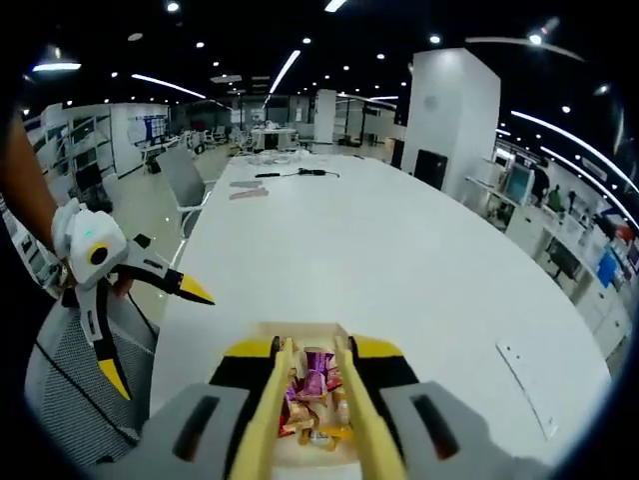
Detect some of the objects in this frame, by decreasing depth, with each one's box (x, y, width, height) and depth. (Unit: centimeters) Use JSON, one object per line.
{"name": "computer monitor", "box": [413, 149, 34, 41], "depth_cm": 226.7}
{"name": "gray mesh chair", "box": [157, 146, 58, 92], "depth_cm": 120.1}
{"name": "purple wrapped candy", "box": [305, 348, 29, 30], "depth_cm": 23.2}
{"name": "purple wrapped candy", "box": [297, 370, 30, 35], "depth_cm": 20.0}

